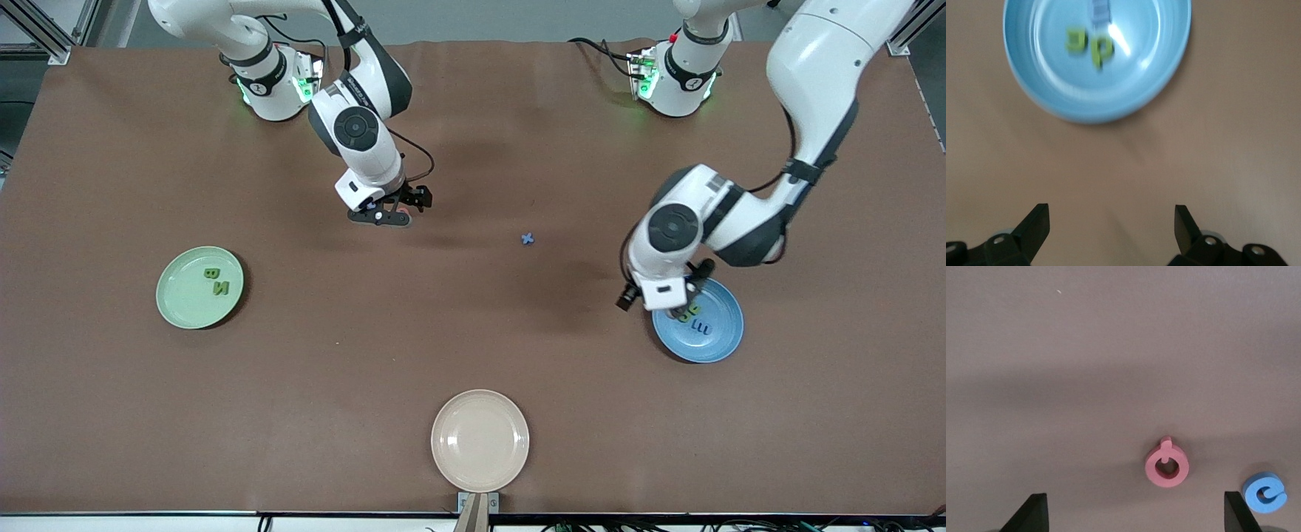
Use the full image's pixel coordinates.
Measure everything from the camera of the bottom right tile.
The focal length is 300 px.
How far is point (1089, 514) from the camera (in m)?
0.244
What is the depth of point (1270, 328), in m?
0.206
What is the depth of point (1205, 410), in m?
0.221
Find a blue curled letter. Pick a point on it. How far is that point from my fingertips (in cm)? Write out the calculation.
Where the fingertips would meet: at (1136, 497), depth: about 16.4 cm
Blue curled letter: at (1264, 493), depth: about 22.9 cm
Forward = object depth - fingertip depth = 22.9 - 16.4 = 6.5 cm
Right of the fingertips: about 9.4 cm
Down from the fingertips: about 2.1 cm
Total distance = sqrt(forward^2 + right^2 + down^2) = sqrt(6.5^2 + 9.4^2 + 2.1^2) = 11.6 cm
